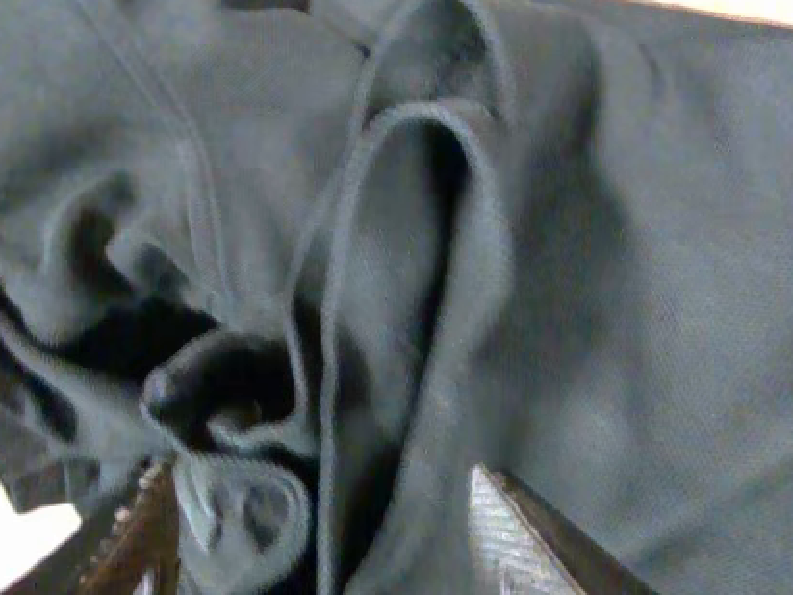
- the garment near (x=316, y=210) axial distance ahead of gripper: 68 millimeters
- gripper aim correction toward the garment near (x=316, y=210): left: 5 millimeters, up: 22 millimeters
